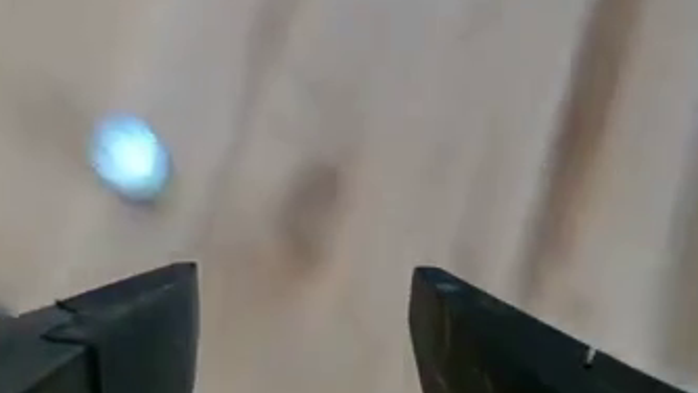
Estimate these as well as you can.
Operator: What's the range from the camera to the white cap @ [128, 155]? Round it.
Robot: About 17 cm.
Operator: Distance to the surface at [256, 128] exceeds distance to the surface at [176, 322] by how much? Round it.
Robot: About 12 cm.
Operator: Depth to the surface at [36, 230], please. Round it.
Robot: About 19 cm.
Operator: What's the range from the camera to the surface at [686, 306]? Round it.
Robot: About 22 cm.
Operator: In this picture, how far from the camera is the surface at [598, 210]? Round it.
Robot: About 22 cm.
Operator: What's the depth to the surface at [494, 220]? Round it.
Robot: About 21 cm.
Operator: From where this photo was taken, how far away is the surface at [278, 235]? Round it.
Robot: About 20 cm.
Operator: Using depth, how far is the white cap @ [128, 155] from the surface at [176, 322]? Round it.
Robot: About 9 cm.
